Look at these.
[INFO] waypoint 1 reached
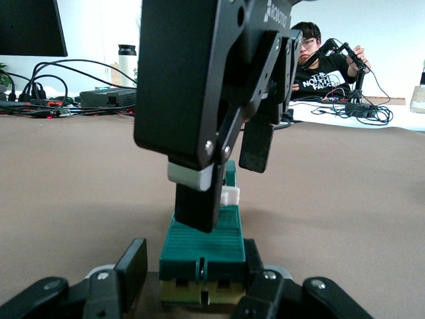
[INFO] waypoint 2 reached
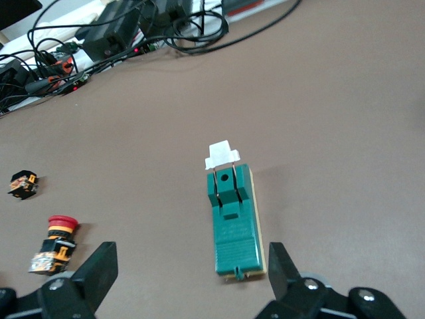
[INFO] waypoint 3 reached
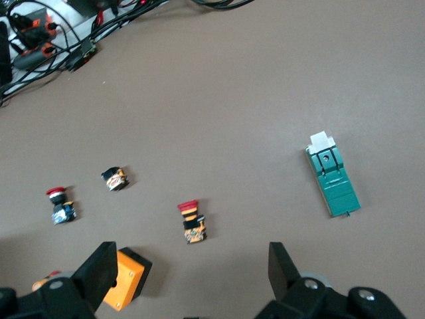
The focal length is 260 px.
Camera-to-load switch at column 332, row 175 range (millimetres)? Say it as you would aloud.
four hundred three millimetres
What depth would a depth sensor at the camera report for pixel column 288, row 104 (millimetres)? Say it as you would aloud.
four hundred sixty-four millimetres
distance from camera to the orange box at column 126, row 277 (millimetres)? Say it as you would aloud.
four hundred fifty-nine millimetres
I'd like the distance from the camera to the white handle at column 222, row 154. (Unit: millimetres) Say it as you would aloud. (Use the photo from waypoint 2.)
two hundred eighty millimetres
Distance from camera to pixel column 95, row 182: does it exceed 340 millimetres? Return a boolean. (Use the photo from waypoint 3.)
true
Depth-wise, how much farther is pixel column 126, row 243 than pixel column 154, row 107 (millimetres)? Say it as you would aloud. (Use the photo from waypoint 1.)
eighty-three millimetres
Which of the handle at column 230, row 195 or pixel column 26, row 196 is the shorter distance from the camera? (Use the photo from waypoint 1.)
the handle at column 230, row 195
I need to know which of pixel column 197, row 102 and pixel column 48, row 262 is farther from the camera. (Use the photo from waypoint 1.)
pixel column 48, row 262
